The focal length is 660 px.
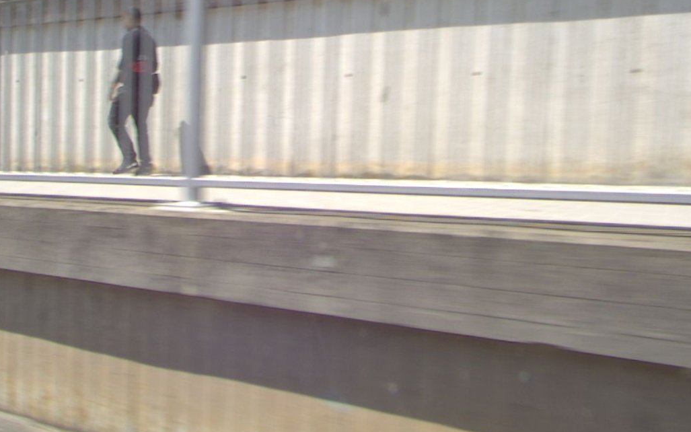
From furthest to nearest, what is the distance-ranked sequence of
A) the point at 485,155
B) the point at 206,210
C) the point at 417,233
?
the point at 485,155
the point at 206,210
the point at 417,233

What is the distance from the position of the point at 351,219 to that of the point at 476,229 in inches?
21.3

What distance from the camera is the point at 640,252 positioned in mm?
2063

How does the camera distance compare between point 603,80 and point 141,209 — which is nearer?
point 141,209

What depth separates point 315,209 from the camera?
125 inches

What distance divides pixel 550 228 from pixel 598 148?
130 inches

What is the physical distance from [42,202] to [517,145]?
397cm

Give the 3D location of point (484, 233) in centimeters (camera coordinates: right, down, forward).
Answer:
(46, 5, 231)

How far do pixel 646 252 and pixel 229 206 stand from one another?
1.77 m

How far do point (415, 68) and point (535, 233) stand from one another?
4.09m

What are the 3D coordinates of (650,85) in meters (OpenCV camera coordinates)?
(2.36, -0.99, 5.37)

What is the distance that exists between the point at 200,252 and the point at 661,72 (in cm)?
416

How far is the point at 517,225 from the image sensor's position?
261 cm

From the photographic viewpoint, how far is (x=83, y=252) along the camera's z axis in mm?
3049

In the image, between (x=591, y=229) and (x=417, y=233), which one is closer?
(x=417, y=233)

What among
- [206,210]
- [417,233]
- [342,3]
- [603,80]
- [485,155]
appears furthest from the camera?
[485,155]

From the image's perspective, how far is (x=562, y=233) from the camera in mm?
2384

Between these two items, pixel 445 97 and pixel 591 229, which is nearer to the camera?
pixel 591 229

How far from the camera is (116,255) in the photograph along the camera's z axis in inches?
117

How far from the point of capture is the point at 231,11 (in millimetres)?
2791

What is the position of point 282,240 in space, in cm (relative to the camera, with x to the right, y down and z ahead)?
(-25, 9, 257)

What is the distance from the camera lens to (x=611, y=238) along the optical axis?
7.41 feet

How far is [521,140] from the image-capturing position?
5825mm
